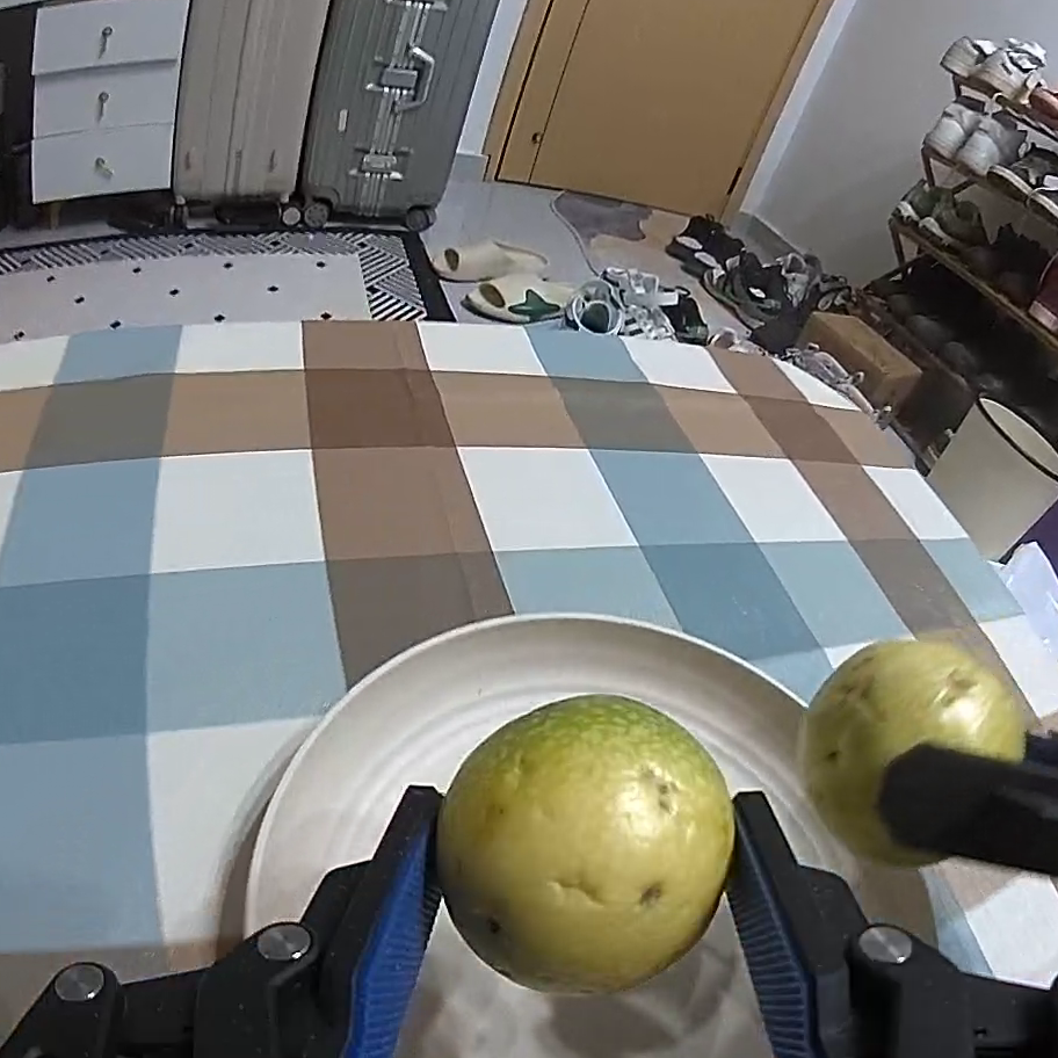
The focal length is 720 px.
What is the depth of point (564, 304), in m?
1.285
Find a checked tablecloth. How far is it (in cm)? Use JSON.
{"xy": [139, 543], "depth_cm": 22.4}
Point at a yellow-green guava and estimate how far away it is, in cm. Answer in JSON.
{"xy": [588, 841], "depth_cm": 9.6}
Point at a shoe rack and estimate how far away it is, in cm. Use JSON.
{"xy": [1056, 207], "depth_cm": 100.1}
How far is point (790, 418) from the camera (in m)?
0.434
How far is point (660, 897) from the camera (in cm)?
9.7
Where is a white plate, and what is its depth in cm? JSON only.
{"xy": [419, 731], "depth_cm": 20.0}
